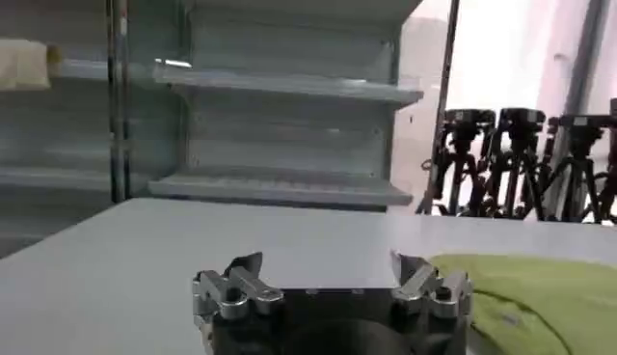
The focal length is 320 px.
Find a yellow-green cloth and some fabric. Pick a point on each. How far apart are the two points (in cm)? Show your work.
Yellow-green cloth: pixel (545, 301), depth ≈ 33.0 cm
Fabric: pixel (24, 75), depth ≈ 97.0 cm
Gap across the image ≈ 120.7 cm
Depth gap = 97.0 - 33.0 = 64.0 cm
Distance = √(gap across the image² + depth gap²) = √(120.7² + 64.0²) = 136.6 cm
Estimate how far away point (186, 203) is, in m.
0.628
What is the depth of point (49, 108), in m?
1.343
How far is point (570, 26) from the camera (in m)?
1.685
